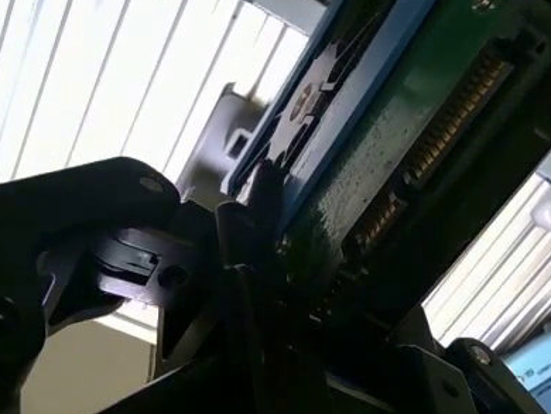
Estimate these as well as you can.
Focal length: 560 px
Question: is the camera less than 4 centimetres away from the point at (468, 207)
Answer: no

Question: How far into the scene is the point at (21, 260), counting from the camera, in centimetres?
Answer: about 8.0 centimetres

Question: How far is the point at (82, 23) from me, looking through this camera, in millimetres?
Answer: about 454 millimetres

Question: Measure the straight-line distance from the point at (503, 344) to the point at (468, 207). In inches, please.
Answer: about 21.8 inches

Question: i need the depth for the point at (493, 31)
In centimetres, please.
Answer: about 9.1 centimetres

